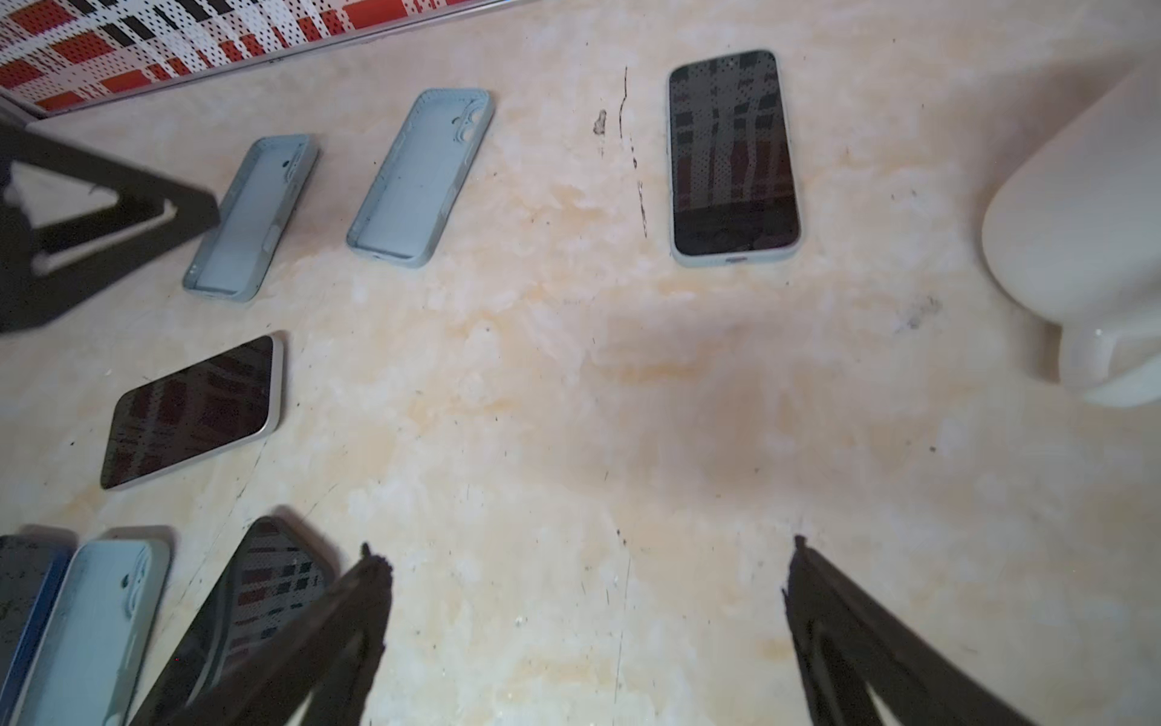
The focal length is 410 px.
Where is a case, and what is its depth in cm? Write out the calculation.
Pixel: (396, 228)
Edges: (383, 259), (456, 89)
Size in the image = sqrt((456 - 383)^2 + (259 - 89)^2) = 185 px
Actual size: about 15.1 cm
Distance = focal length * actual size / size in the image = 410 * 15.1 / 185 = 33.5 cm
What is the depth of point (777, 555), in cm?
19.1
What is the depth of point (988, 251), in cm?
20.6
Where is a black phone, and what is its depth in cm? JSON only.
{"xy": [280, 576], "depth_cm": 23.2}
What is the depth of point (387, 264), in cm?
30.3
